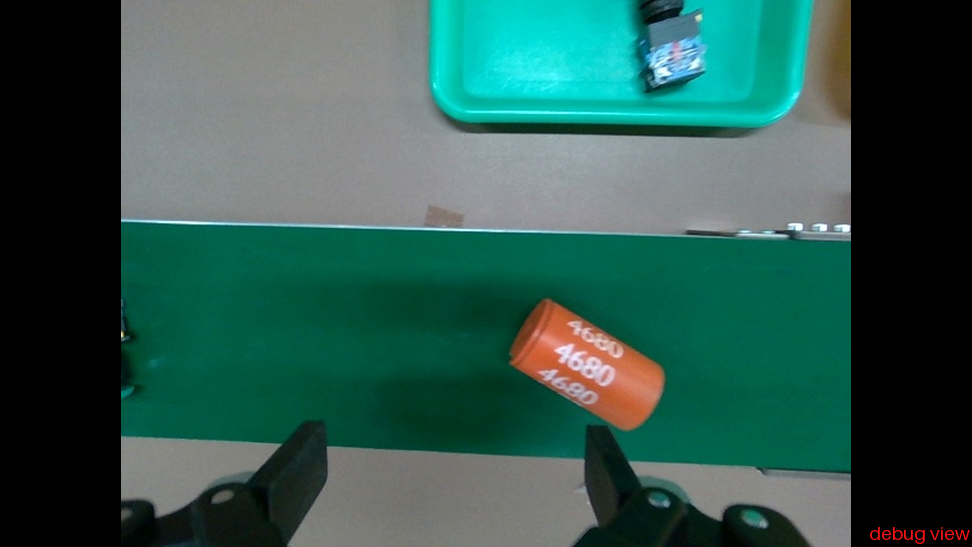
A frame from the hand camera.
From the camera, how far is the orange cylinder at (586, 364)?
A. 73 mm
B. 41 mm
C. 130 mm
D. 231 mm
D.

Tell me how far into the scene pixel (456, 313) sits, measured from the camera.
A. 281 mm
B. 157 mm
A.

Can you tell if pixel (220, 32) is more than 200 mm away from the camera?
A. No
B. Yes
B.

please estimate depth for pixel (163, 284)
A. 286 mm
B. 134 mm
A.

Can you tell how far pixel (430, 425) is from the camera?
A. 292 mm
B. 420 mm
A.

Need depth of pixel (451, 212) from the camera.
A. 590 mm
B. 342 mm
B.

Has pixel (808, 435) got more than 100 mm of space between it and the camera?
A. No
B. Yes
B.

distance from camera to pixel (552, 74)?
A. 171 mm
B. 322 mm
B.

